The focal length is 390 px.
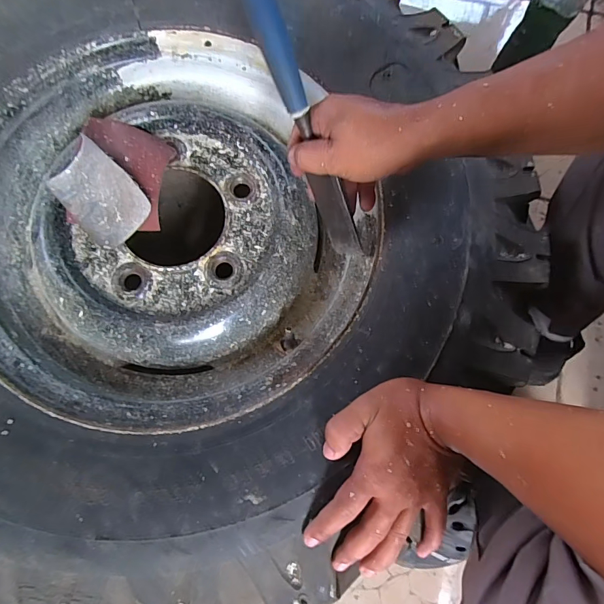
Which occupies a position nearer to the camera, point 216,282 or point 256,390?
point 256,390

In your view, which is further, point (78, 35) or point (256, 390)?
point (78, 35)

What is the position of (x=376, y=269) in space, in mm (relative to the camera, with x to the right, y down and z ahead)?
(76, -32, 399)

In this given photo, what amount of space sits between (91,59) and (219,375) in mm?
390

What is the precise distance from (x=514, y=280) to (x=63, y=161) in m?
0.489

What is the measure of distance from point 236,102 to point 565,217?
40.6 cm

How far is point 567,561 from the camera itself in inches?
7.14

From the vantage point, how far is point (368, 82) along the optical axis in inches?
17.07

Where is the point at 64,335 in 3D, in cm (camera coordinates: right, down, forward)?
(-25.6, 3.7, 41.9)

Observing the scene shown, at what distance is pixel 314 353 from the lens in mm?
383

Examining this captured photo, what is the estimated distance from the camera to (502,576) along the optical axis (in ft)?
0.680

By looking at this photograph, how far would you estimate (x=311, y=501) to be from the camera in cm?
31.5

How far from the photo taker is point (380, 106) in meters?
0.318

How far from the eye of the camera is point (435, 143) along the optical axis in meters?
0.298

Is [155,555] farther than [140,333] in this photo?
No

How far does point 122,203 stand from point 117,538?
0.311 m

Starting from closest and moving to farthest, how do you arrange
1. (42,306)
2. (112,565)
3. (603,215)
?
1. (112,565)
2. (603,215)
3. (42,306)

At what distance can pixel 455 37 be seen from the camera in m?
0.462

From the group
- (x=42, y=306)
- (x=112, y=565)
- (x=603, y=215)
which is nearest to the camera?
(x=112, y=565)

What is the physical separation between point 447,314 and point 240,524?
0.253 m

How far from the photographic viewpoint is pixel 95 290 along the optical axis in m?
0.408

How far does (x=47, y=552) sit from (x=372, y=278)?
36.1cm

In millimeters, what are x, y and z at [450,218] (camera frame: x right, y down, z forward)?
(145, -81, 386)
